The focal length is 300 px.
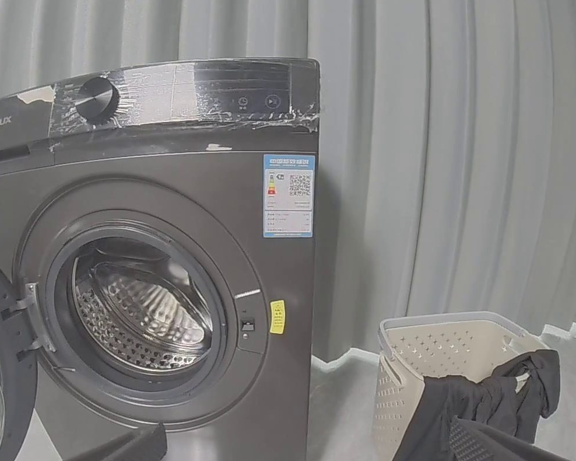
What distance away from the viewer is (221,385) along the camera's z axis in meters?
0.47

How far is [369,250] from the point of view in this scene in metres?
1.06

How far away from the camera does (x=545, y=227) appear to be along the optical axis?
3.509ft

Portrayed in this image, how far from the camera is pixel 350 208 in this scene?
3.166ft

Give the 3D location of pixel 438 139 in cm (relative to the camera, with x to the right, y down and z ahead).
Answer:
(51.6, -32.7, 97.4)

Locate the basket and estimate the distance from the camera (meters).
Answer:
(443, 351), 0.725 meters

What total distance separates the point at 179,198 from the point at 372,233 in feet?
2.56

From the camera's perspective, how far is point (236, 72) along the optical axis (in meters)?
0.38

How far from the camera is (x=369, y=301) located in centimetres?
108.6

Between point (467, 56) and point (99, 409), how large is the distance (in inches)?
55.43

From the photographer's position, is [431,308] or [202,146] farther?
[431,308]

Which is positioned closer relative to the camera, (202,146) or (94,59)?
(202,146)

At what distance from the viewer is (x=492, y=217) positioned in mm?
1000

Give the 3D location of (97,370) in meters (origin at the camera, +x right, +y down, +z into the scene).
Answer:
(-0.356, 0.247, 0.466)

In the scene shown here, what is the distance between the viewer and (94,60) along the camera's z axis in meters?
0.81

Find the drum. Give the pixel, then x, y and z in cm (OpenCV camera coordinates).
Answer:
(139, 311), at (-38.9, 20.2, 72.2)

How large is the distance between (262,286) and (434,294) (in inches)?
34.08

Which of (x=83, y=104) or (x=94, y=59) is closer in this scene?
(x=83, y=104)

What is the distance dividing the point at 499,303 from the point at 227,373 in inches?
47.04
